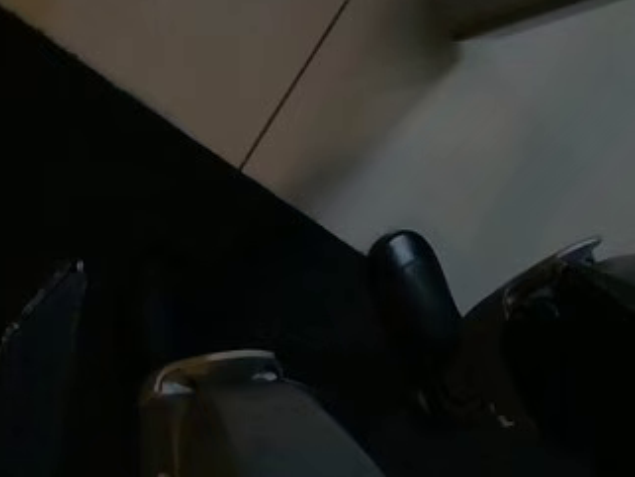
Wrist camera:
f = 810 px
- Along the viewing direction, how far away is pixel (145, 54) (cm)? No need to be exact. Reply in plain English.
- From the lens, pixel (145, 54) is about 66cm away.
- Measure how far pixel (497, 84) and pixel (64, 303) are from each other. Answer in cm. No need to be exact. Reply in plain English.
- From pixel (497, 84) to pixel (64, 303) it is 73cm.
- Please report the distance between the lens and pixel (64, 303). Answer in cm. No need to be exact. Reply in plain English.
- Seen from the camera, pixel (64, 303) lies at a depth of 10cm.
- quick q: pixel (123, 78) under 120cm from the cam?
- yes
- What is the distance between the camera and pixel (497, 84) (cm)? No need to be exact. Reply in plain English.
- Pixel (497, 84) has a depth from the camera of 78cm.
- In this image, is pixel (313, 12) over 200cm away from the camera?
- no
